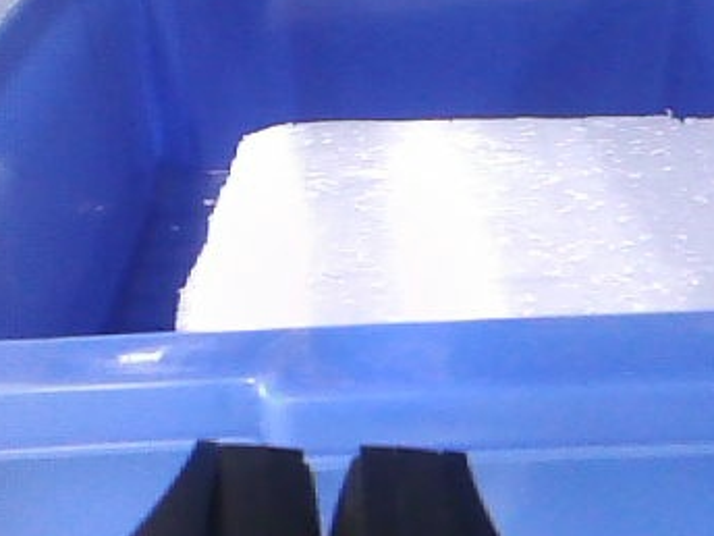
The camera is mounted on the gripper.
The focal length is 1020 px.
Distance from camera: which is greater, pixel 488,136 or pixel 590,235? pixel 488,136
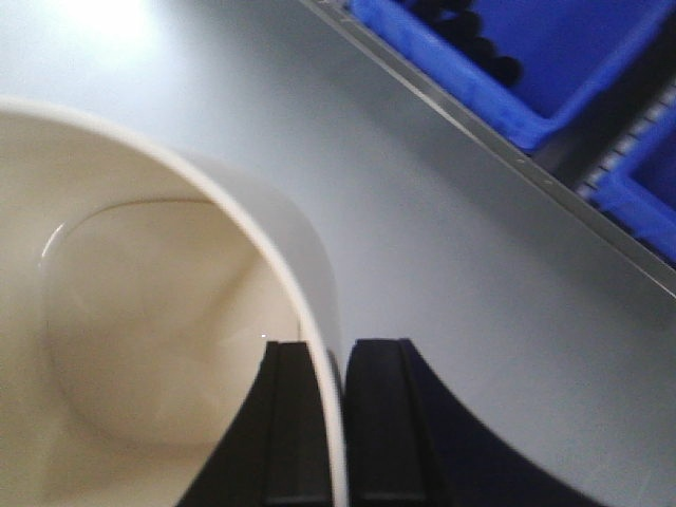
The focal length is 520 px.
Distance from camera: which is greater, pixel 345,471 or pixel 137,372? pixel 137,372
